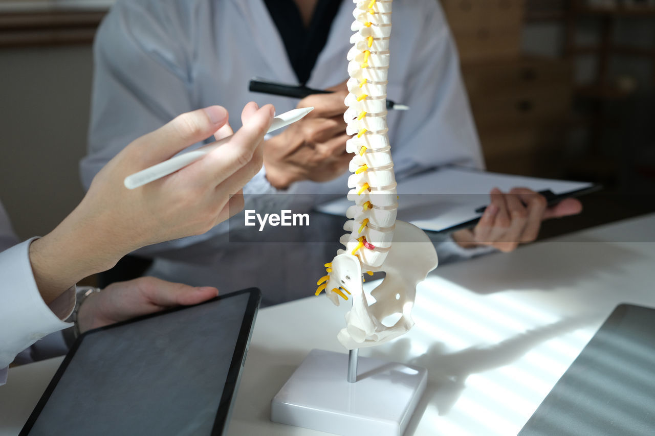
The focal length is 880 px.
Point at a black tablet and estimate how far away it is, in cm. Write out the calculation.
Pixel: (152, 373)
Endpoints: (20, 434), (250, 334)
Size in the image = sqrt((250 - 20)**2 + (434 - 334)**2) = 251 px
Physical size ~ 19.5 cm
Depth = focal length * physical size / size in the image = 880 * 19.5 / 251 = 68.4 cm
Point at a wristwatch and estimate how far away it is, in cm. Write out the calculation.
Pixel: (74, 314)
Endpoints: (67, 344), (87, 286)
Size in the image = sqrt((87 - 67)**2 + (344 - 286)**2) = 61 px
Physical size ~ 5.9 cm
Depth = focal length * physical size / size in the image = 880 * 5.9 / 61 = 85.1 cm
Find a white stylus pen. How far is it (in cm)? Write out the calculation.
Pixel: (201, 152)
Endpoints: (125, 184), (312, 107)
Size in the image = sqrt((312 - 125)**2 + (184 - 107)**2) = 202 px
Physical size ~ 13.9 cm
Depth = focal length * physical size / size in the image = 880 * 13.9 / 202 = 60.6 cm
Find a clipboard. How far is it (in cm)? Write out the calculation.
Pixel: (461, 195)
Endpoints: (315, 209), (598, 185)
Size in the image = sqrt((598 - 315)**2 + (209 - 185)**2) = 284 px
Physical size ~ 31.1 cm
Depth = focal length * physical size / size in the image = 880 * 31.1 / 284 = 96.4 cm
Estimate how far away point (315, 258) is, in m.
1.102
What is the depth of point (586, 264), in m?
0.979
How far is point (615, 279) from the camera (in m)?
0.932
